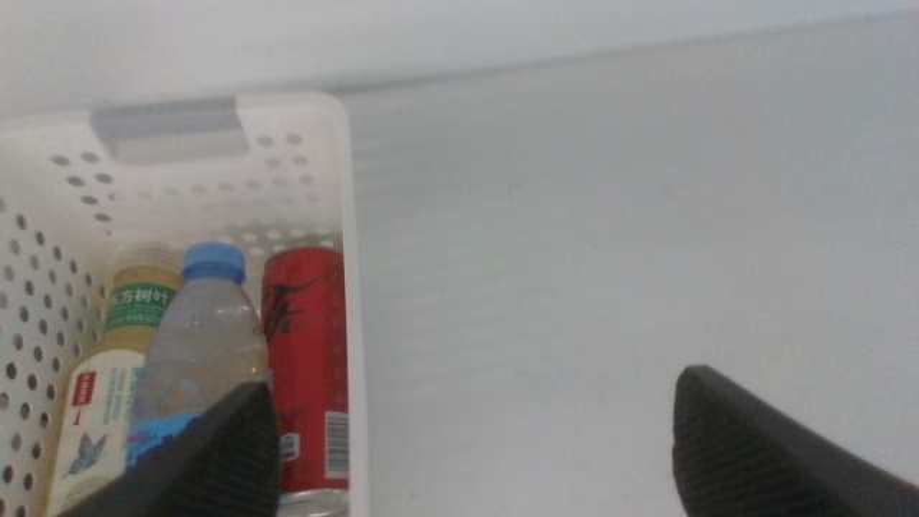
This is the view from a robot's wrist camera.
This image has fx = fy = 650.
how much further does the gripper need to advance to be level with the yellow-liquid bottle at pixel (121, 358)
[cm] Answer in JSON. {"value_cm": 20.9}
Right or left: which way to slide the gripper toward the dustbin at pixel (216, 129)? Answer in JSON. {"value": "left"}
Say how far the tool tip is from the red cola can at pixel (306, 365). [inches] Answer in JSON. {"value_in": 9.2}
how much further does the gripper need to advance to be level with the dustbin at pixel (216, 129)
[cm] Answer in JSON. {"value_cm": 24.0}
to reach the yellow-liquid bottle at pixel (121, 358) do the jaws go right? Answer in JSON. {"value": false}
